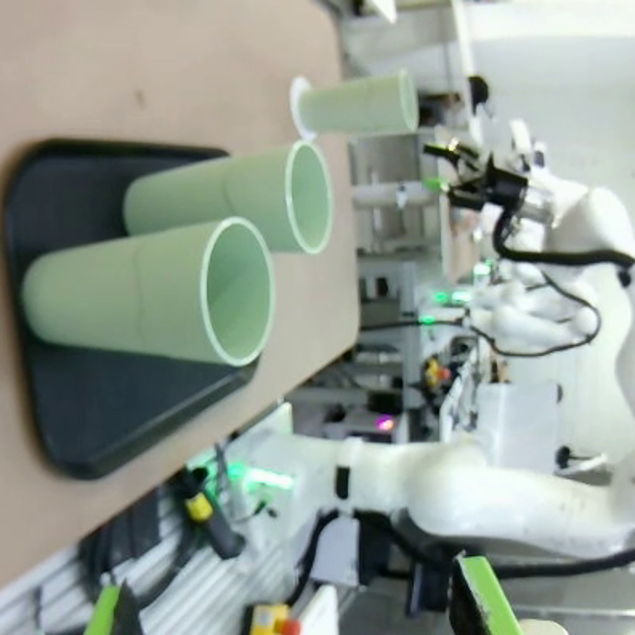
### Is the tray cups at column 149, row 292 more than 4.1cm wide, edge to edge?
Yes

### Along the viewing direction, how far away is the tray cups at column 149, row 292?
I'd say 32.0cm.

